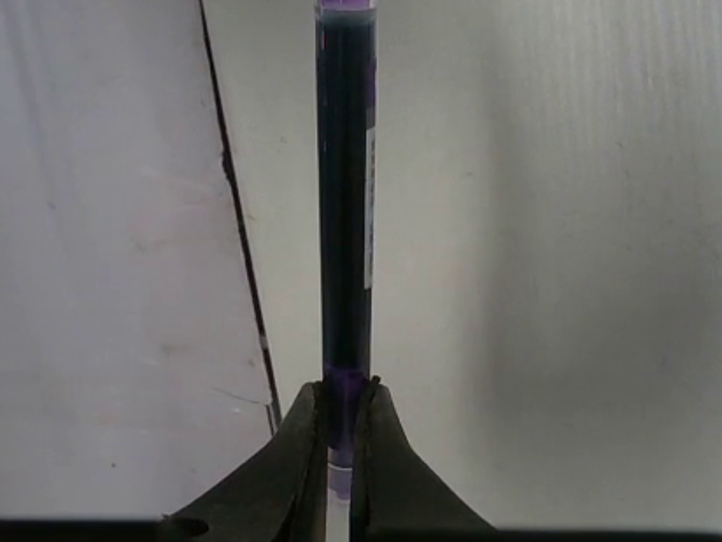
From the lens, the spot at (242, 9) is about 342 mm away.
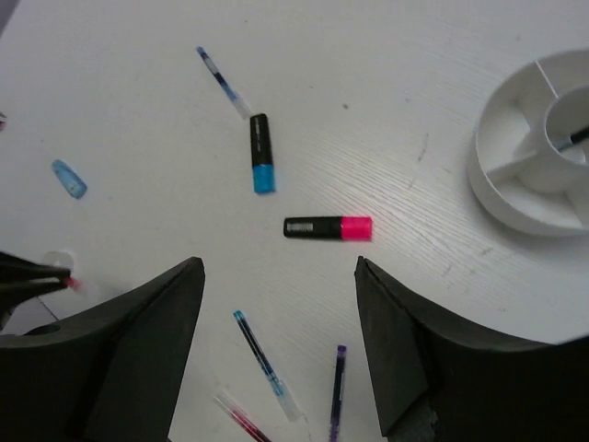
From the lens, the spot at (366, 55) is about 449 mm away.
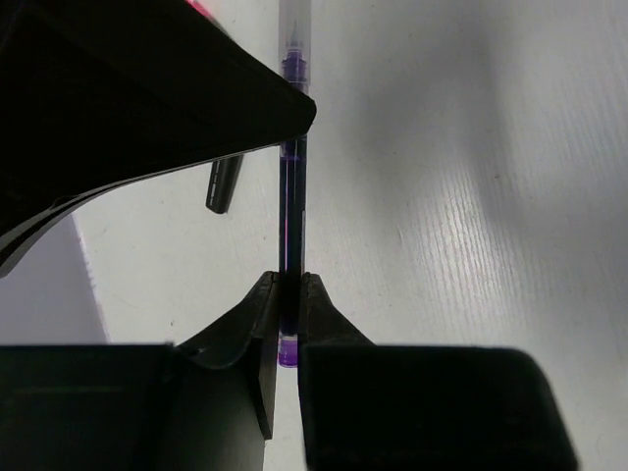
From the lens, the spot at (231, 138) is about 118 mm away.
